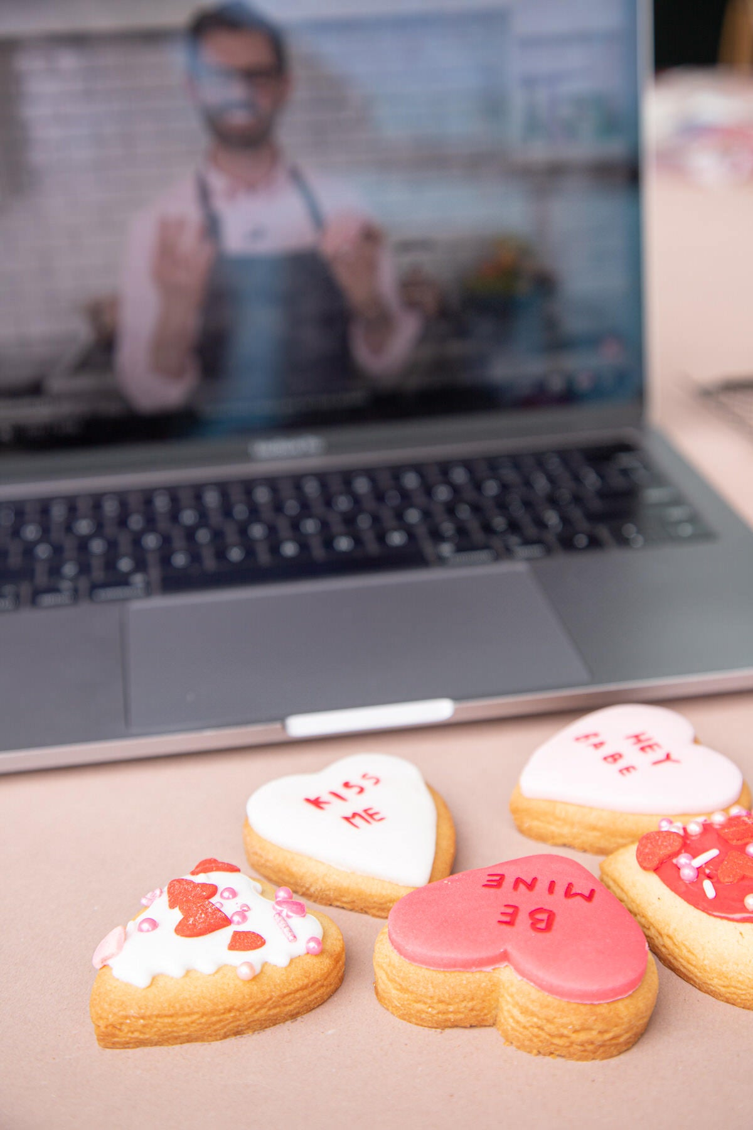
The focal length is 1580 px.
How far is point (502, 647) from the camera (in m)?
0.470
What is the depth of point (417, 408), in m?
0.595
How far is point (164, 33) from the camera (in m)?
0.555
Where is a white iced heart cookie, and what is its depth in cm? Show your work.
Position in the image: (350, 833)
Edge pixels: (244, 830), (454, 835)
Size in the image = sqrt((454 - 244)**2 + (835 - 830)**2) = 210 px
Real size ~ 5.4 cm
Distance = focal length * real size / size in the image = 1580 * 5.4 / 210 = 40.6 cm
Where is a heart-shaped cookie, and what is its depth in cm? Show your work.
Position in the image: (519, 957)
Edge pixels: (379, 937), (655, 980)
Size in the image = sqrt((655 - 379)**2 + (980 - 937)**2) = 279 px
Real size ~ 6.5 cm
Distance = focal length * real size / size in the image = 1580 * 6.5 / 279 = 36.8 cm
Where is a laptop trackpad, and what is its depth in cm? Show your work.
Position in the image: (342, 645)
Edge pixels: (128, 666), (562, 628)
Size in the image = sqrt((562 - 128)**2 + (666 - 628)**2) = 436 px
Real size ~ 13.0 cm
Distance = focal length * real size / size in the image = 1580 * 13.0 / 436 = 47.1 cm
